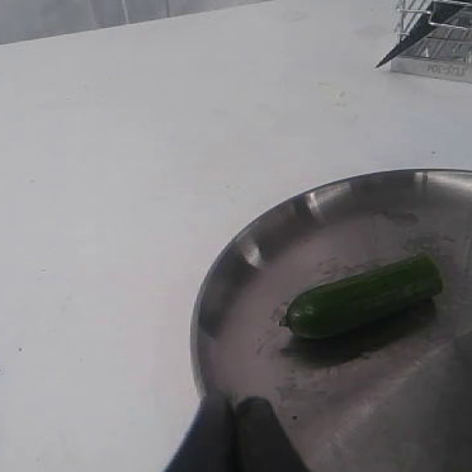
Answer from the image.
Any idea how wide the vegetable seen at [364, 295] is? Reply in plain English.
A gripper closing on the vegetable seen at [364, 295] needs an opening of about 2.6cm.
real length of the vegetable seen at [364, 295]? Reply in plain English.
End to end, the vegetable seen at [364, 295] spans about 8.6cm.
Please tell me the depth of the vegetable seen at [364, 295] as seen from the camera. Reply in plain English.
The depth at the vegetable seen at [364, 295] is 30.6cm.
